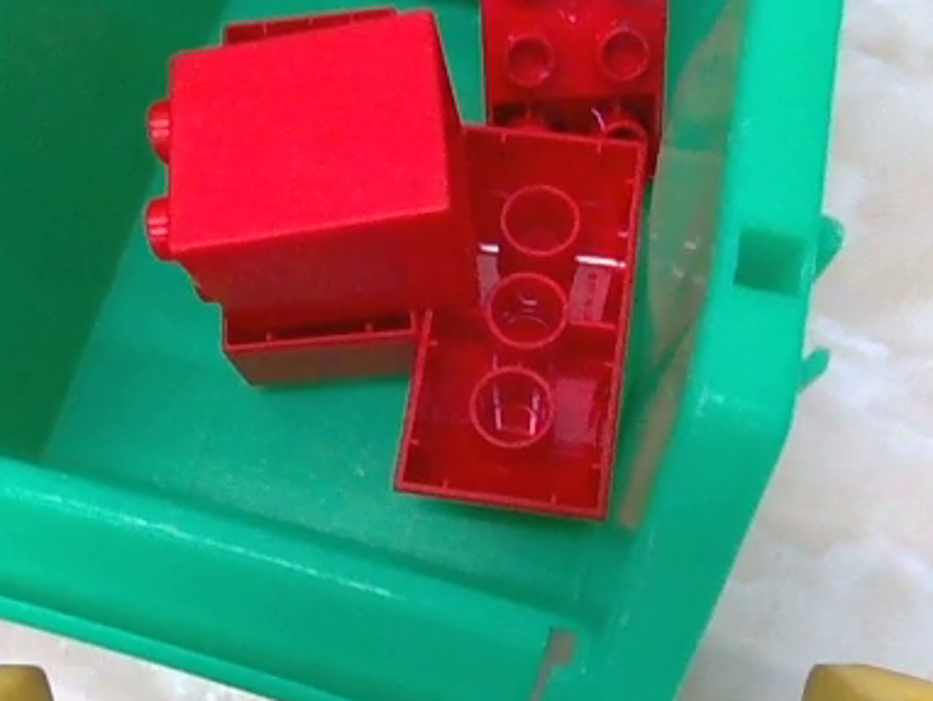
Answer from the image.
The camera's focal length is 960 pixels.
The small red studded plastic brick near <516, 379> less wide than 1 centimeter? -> No.
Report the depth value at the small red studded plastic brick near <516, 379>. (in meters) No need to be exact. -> 0.15 meters.
